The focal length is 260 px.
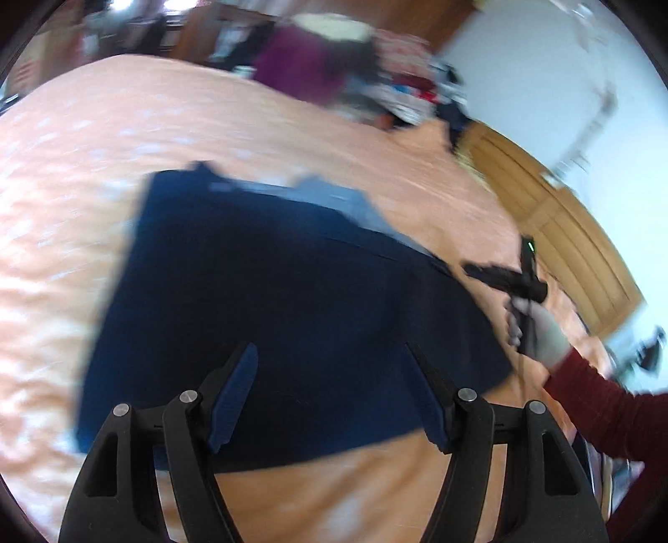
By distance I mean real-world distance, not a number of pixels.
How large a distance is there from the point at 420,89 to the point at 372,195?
4.840ft

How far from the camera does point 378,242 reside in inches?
14.44

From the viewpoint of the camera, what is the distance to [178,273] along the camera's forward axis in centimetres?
18.0

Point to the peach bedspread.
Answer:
(104,138)

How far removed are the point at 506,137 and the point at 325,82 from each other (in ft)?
3.849

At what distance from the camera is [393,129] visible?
1324mm

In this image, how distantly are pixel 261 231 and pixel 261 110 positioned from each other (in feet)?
1.605

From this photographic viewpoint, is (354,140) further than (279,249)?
Yes

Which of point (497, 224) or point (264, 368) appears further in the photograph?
point (497, 224)

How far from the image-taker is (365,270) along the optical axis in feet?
1.002

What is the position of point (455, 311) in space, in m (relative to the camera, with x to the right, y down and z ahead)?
(0.194, 0.054, 0.370)

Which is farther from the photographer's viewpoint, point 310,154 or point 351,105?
point 351,105

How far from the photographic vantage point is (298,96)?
117.2cm

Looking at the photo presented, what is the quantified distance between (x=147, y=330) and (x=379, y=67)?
5.724ft

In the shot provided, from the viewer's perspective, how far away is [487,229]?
0.823 metres

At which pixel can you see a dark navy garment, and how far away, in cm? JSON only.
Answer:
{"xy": [284, 301], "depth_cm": 22.0}

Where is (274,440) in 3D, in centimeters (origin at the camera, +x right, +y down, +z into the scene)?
(-3.9, 10.9, 14.3)

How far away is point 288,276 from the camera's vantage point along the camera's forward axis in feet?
0.786

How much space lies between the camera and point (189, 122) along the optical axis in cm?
33.8
